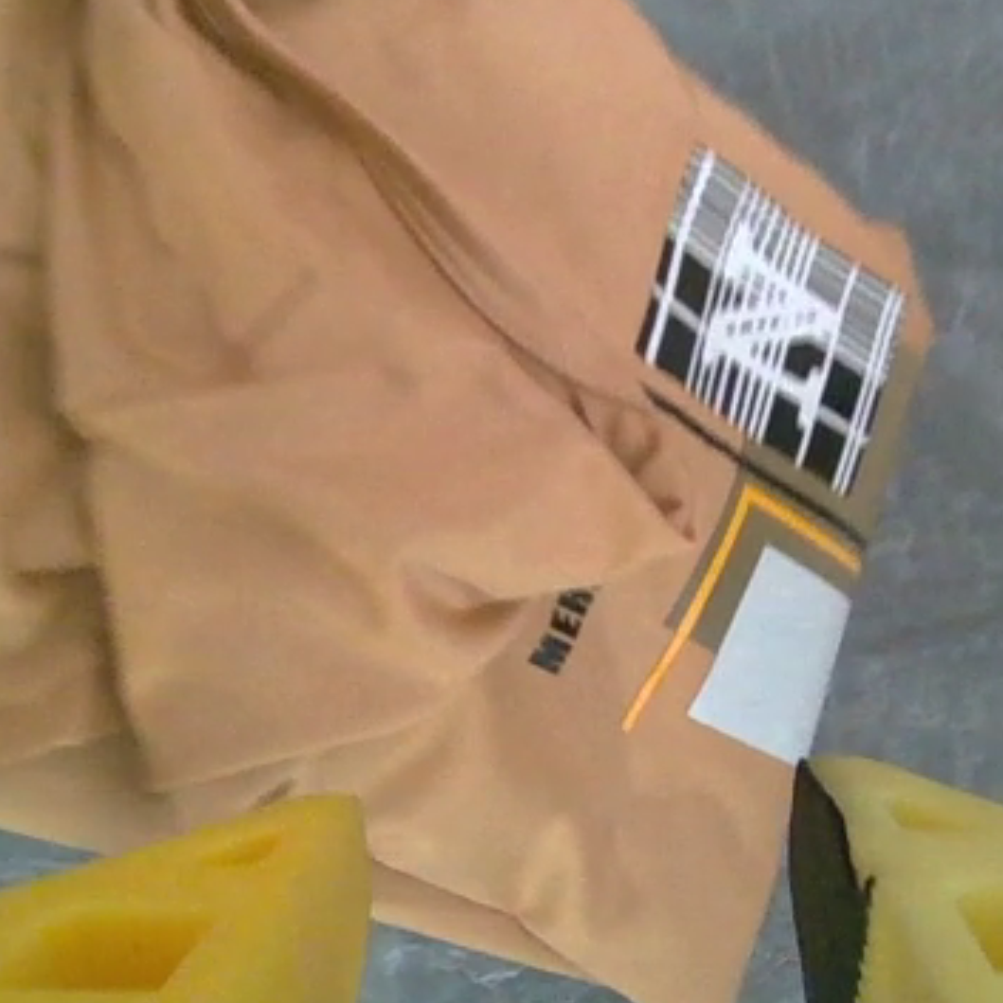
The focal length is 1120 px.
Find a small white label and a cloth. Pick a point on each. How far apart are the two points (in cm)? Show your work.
Small white label: at (762, 694), depth: about 26.7 cm
Cloth: at (296, 367), depth: about 17.9 cm
Offset in the image plane: about 11.8 cm
Depth offset = 26.7 - 17.9 = 8.8 cm
Straight-line distance = sqrt(offset in the image plane^2 + depth offset^2) = sqrt(11.8^2 + 8.8^2) = 14.7 cm
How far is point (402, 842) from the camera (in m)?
0.223
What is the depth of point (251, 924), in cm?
6.8
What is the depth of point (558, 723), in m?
0.242
